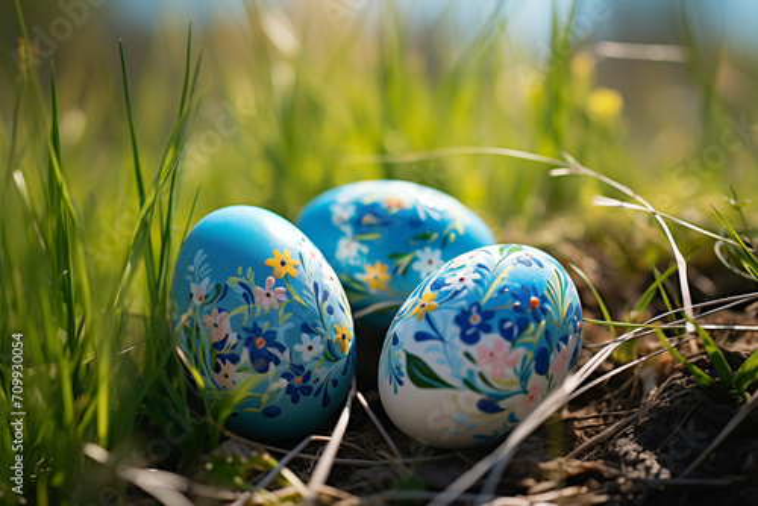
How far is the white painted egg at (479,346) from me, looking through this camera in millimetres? 234
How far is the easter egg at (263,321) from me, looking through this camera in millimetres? 245
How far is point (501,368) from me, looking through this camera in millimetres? 233
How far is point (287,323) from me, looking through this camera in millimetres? 246
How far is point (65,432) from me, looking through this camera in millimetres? 216
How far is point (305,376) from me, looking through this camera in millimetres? 248
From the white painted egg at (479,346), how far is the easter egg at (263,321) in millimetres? 51
